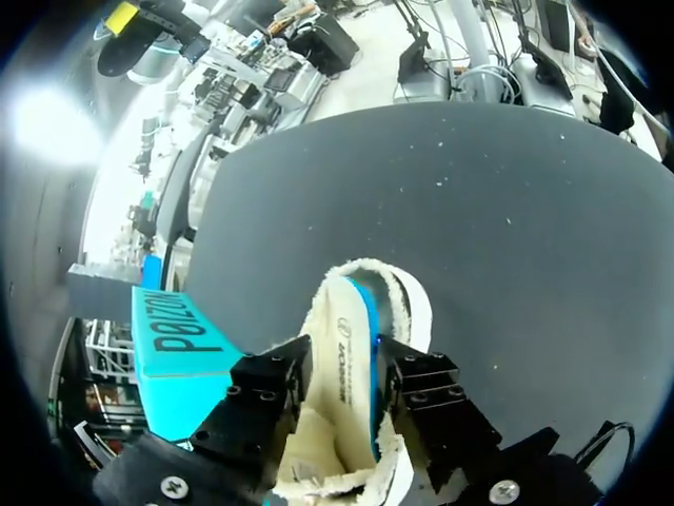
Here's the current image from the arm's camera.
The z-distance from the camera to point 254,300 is 279 mm.
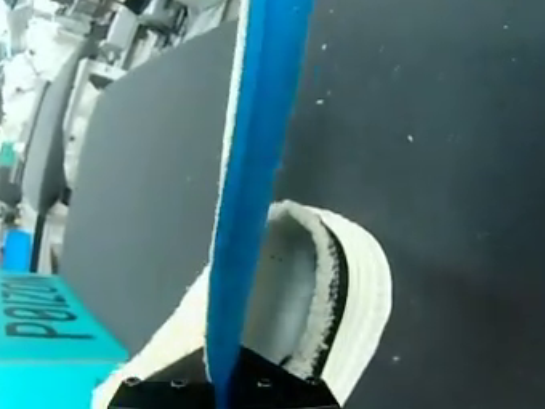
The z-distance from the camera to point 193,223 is 268 mm.
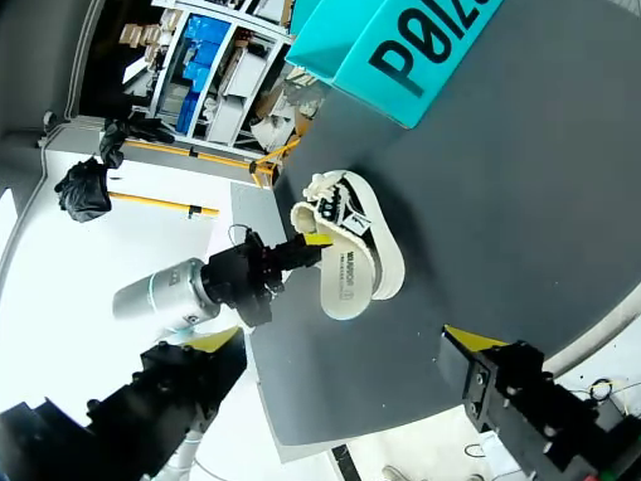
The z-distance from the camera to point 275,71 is 2172 mm.
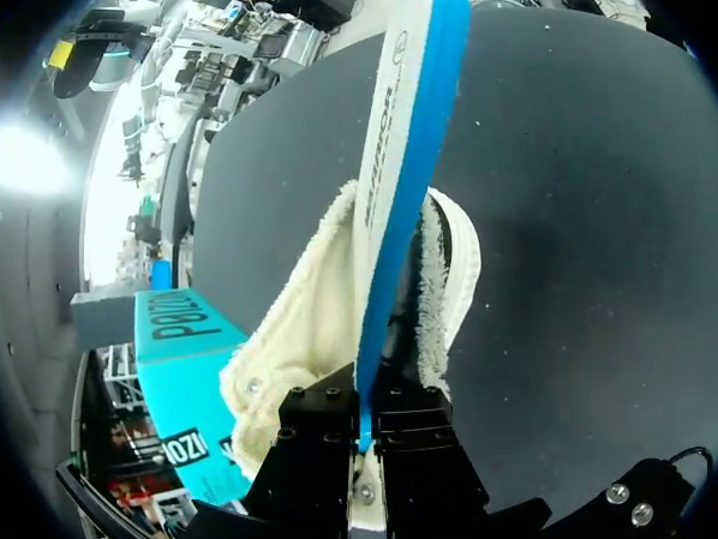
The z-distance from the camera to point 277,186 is 254 mm.
